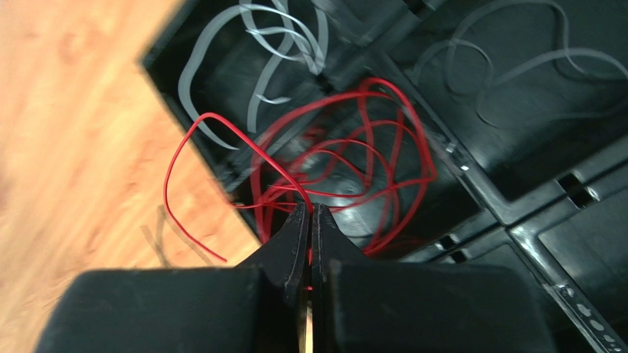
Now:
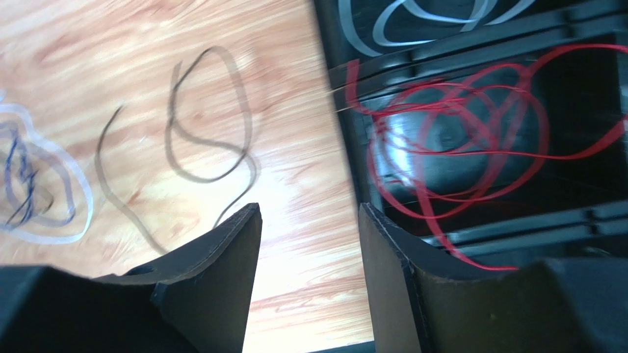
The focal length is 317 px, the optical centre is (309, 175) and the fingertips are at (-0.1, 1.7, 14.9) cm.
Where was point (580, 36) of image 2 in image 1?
[341, 87]
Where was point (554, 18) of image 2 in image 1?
[311, 84]
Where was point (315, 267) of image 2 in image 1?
out of view
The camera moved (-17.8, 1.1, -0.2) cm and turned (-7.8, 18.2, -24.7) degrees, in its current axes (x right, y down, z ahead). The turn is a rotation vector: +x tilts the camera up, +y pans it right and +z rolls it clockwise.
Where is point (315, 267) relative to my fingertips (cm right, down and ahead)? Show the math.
Same point in image 1: out of view, so can't triangulate
Depth by eye ≈ 30.8 cm
Right of the camera = (x - centre x) · depth / focal length = (315 - 309) · 30.8 / 317 = 0.6 cm
Down from the camera = (y - centre y) · depth / focal length = (267 - 175) · 30.8 / 317 = 8.9 cm
From the fingertips = (right, down, depth) - fingertips = (0.6, 8.9, 30.8) - (-0.1, 1.7, 14.9) = (0.7, 7.2, 15.9) cm
Would closing now pinch that exact spot? no
